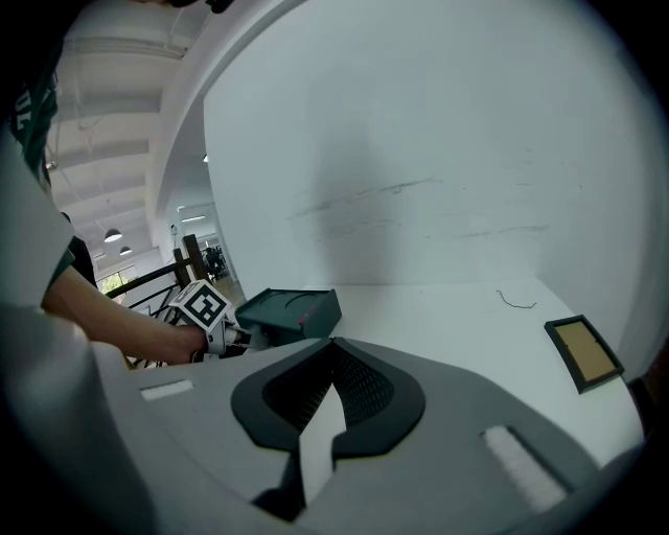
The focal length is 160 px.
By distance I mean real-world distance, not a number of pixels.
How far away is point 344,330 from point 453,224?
38.0 centimetres

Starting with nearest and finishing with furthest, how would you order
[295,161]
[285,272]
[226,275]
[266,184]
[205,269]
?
[295,161], [266,184], [285,272], [205,269], [226,275]

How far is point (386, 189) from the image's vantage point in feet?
1.29

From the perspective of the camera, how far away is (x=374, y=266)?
19.04 inches

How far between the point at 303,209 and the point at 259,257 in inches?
14.57

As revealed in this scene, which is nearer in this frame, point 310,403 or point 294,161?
point 310,403

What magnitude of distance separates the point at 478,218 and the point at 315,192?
0.48 meters

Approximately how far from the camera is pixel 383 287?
47.7 centimetres

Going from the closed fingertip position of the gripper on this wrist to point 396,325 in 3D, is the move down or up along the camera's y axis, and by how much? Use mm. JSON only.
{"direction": "down", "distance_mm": 82}

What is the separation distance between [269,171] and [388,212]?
483 mm

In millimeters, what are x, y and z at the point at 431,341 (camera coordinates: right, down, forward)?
(181, 145, 252)

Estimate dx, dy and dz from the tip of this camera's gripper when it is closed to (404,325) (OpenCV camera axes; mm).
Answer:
(156, 80, 205)

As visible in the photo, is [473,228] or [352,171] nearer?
[473,228]

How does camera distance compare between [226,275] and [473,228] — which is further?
[226,275]

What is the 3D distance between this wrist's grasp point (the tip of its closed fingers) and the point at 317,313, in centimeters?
21.5

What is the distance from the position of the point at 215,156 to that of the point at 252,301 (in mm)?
898

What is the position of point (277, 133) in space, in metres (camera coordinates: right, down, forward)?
(-0.213, -0.488, 0.472)

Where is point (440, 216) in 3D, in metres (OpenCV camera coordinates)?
(0.272, -0.120, 0.352)

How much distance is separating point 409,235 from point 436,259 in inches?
3.99

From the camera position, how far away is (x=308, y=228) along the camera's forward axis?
550 millimetres

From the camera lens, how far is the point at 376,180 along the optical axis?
0.40m

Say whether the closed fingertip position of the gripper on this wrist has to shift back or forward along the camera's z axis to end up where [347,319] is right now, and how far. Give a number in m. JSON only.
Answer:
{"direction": "forward", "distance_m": 0.275}

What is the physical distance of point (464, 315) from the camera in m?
0.28

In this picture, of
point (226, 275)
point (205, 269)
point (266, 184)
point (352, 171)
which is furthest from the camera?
point (226, 275)

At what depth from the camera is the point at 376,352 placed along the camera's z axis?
0.09 m

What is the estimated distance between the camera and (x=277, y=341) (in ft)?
1.04

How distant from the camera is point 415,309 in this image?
0.34m
